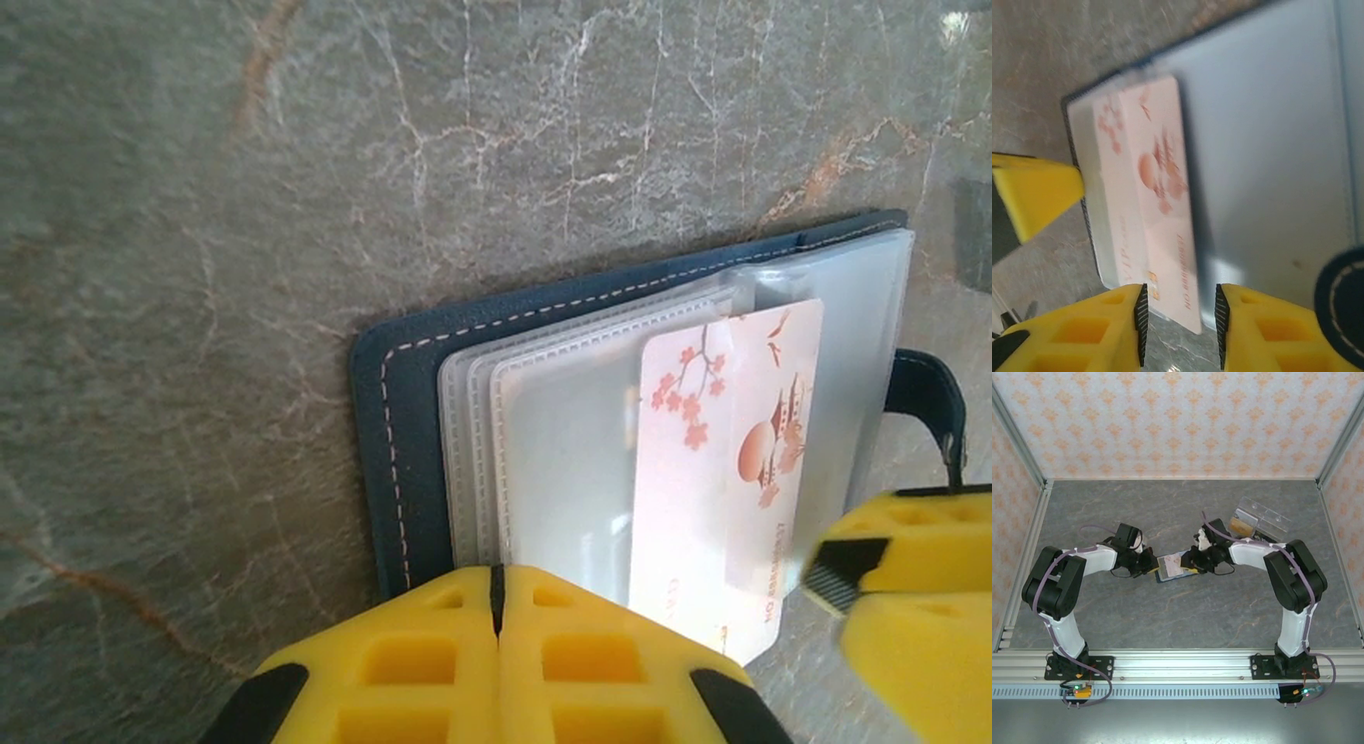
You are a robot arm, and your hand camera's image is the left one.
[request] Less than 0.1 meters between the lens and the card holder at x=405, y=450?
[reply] Yes.
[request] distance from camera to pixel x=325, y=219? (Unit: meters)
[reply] Its depth is about 0.069 meters.
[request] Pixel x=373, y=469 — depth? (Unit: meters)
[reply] Looks like 0.080 meters.
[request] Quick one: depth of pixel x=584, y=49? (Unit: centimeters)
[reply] It's about 8.5 centimeters away.
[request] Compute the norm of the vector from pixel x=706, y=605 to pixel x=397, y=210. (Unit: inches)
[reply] About 4.0 inches, straight-line.
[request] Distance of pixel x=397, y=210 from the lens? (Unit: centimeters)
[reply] Around 7.4 centimeters.
